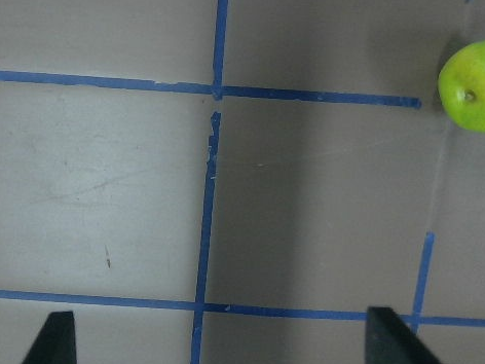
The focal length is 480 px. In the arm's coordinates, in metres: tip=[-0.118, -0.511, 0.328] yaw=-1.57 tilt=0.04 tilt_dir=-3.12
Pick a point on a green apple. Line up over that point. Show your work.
Green apple: at (473, 76)
Going straight down, the gripper lands at: (194, 152)
Offset right in the picture: about 0.244 m
Offset up in the picture: about 0.073 m
Picture right, in the arm's axes = (cos(yaw), sin(yaw)) = (cos(-1.57), sin(-1.57)) = (0.001, -1.000)
Picture up, in the arm's axes = (-sin(yaw), cos(yaw)) = (1.000, 0.001)
Move = offset right * picture right + offset up * picture up = 0.244 * (0.001, -1.000) + 0.073 * (1.000, 0.001) = (0.073, -0.244) m
New position = tip + move = (-0.118, -0.511) + (0.073, -0.244) = (-0.045, -0.755) m
Length of the move = sqrt(0.073^2 + (-0.244)^2) = 0.255 m
Lined up to begin with (within 0.02 m)? 0.255 >= 0.02, so no
